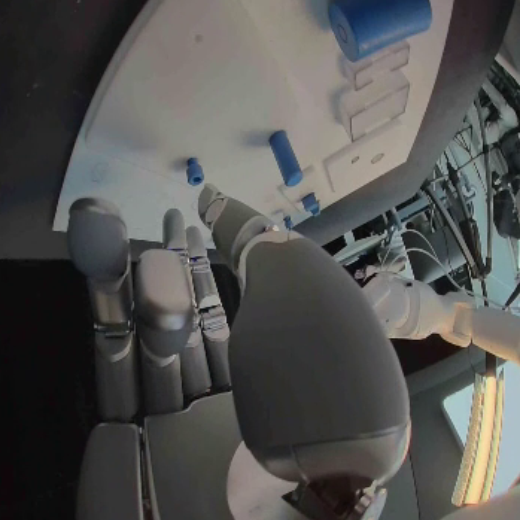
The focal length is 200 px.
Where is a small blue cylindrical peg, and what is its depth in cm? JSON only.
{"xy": [288, 163], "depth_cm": 14.7}
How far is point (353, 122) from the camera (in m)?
0.150
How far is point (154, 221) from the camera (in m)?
0.222
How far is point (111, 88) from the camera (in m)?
0.077
